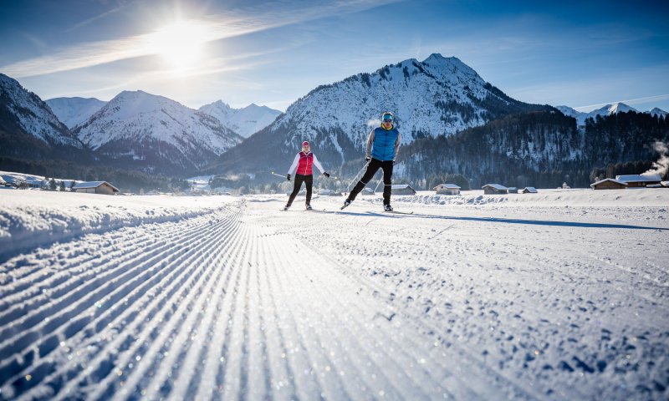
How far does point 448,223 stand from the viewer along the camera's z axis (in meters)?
5.61

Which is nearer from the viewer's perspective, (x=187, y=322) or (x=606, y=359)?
(x=606, y=359)

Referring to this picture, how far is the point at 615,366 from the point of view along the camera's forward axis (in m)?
1.12

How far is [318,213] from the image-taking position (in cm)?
989

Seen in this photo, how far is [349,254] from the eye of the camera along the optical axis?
322cm

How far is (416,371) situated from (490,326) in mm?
498

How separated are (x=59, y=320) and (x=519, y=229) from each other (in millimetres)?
5149

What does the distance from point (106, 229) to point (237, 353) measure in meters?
2.78

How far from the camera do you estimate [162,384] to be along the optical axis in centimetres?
119

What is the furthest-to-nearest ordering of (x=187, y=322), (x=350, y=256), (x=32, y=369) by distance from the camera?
1. (x=350, y=256)
2. (x=187, y=322)
3. (x=32, y=369)

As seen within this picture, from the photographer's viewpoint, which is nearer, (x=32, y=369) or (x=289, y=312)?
(x=32, y=369)

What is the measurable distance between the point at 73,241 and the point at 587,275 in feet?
12.9

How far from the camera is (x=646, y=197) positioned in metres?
12.5

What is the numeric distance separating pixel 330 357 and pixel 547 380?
0.82 m

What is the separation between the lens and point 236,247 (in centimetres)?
428

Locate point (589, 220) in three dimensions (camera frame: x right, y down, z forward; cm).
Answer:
(477, 38, 575)

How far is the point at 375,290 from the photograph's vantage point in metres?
2.07

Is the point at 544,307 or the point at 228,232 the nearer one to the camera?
the point at 544,307

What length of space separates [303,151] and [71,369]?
1108 cm

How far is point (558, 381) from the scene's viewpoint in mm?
1092

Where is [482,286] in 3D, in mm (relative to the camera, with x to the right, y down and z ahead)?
(961, 561, 1993)

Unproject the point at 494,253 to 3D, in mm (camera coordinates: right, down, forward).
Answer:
(1523, 505, 2928)

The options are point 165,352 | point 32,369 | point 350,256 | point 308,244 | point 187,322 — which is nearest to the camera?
point 32,369
